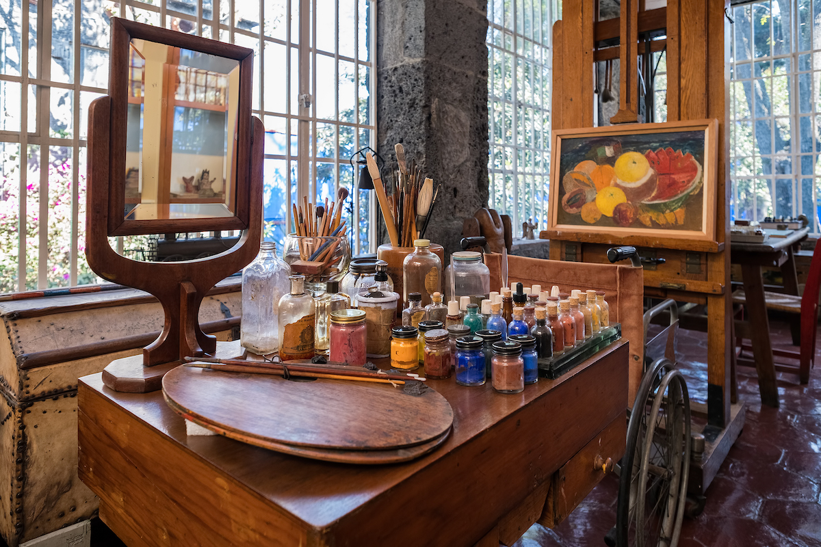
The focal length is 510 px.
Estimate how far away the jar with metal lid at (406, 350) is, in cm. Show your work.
Opposite edges: (404, 325), (404, 369)
Actual size ≈ 9.8 cm
Size in pixels = 369 - 325 = 44 px
Distance = focal length · actual size / size in pixels = 510 · 9.8 / 44 = 113.6 cm
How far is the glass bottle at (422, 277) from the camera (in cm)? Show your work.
Opposite edges: (424, 239), (424, 306)
Actual size ≈ 18.9 cm
Size in pixels = 306 - 239 = 67 px
Distance = focal length · actual size / size in pixels = 510 · 18.9 / 67 = 143.9 cm
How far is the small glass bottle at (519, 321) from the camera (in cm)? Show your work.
Opposite edges: (518, 306), (518, 334)
Actual size ≈ 6.5 cm
Size in pixels = 334 - 306 = 28 px
Distance = focal length · actual size / size in pixels = 510 · 6.5 / 28 = 118.4 cm
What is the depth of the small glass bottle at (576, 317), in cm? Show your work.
Opposite edges: (572, 296), (581, 343)
Actual size ≈ 12.2 cm
Size in pixels = √((581 - 572)² + (343 - 296)²) = 48 px
Distance = focal length · actual size / size in pixels = 510 · 12.2 / 48 = 129.6 cm
